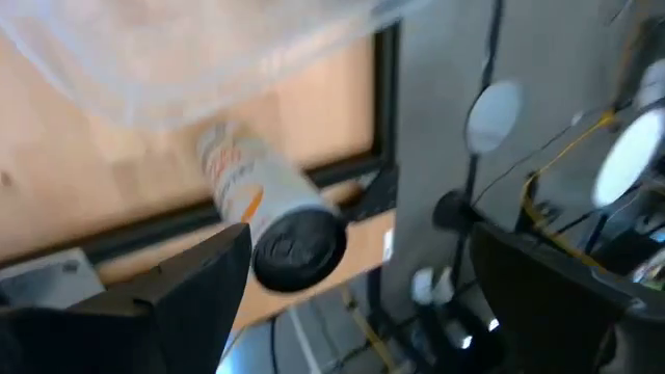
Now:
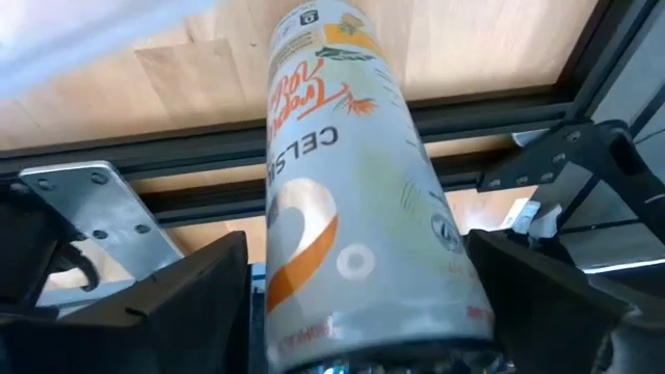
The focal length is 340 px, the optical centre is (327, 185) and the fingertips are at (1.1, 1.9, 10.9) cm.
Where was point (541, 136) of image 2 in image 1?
[375, 177]
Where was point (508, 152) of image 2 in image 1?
[363, 193]
